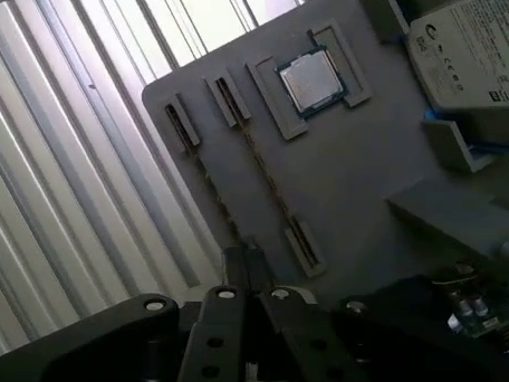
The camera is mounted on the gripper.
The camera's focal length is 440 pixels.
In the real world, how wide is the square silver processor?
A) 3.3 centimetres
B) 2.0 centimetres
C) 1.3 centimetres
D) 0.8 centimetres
A) 3.3 centimetres
